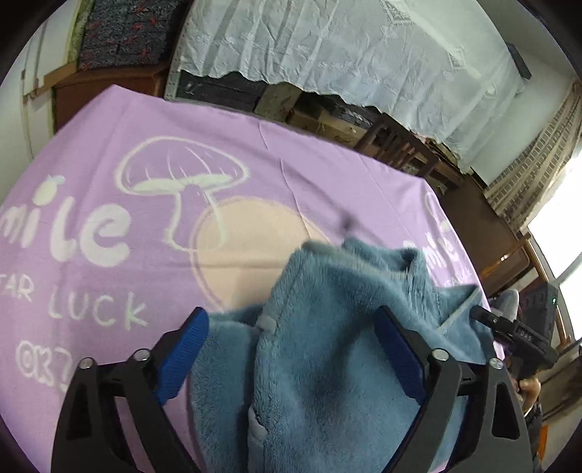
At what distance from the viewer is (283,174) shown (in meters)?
0.29

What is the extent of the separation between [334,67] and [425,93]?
0.51m

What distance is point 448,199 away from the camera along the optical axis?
1.32 m

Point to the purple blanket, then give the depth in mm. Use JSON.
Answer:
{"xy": [109, 164], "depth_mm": 166}

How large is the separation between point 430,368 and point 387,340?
32 millimetres

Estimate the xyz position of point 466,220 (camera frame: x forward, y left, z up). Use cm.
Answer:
(118.8, -120.1, 18.2)

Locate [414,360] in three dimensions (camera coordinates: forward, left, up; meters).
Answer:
(0.070, -0.048, -0.044)

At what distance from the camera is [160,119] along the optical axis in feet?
0.80

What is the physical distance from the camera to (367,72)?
70.9 cm

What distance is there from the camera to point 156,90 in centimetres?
63.2

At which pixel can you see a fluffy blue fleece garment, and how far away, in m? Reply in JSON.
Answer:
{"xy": [327, 328], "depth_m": 0.120}

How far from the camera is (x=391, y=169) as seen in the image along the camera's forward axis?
1.619ft

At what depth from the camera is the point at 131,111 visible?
0.702ft

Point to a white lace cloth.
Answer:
[346,47]

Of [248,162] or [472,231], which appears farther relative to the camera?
[472,231]

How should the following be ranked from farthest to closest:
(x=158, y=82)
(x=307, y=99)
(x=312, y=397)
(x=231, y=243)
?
(x=307, y=99) > (x=158, y=82) > (x=231, y=243) > (x=312, y=397)

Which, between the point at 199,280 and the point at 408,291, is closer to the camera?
the point at 199,280

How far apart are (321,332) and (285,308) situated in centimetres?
2.6

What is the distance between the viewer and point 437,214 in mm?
475

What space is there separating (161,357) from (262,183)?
0.742 feet
